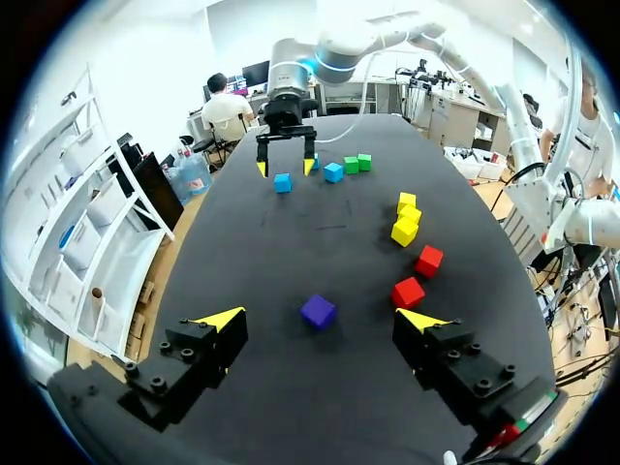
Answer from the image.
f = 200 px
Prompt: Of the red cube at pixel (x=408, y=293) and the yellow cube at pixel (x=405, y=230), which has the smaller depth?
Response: the red cube

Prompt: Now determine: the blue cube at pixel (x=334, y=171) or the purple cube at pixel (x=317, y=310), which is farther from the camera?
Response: the blue cube

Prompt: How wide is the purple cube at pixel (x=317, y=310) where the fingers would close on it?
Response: around 3.6 centimetres

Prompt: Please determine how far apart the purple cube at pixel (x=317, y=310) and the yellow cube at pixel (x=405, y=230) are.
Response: around 17.7 centimetres

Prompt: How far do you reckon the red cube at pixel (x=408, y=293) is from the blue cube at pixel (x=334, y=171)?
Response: around 29.2 centimetres

